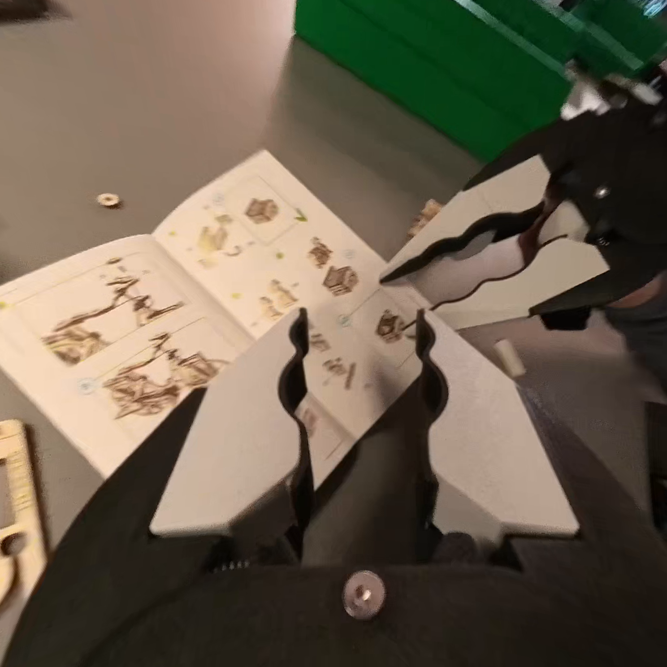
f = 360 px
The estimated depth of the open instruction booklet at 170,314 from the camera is 8 in.
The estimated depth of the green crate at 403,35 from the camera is 14 in.
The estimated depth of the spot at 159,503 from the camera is 3 in.
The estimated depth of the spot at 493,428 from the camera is 3 in.
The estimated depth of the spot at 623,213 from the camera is 6 in.
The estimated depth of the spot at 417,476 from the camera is 7 in.
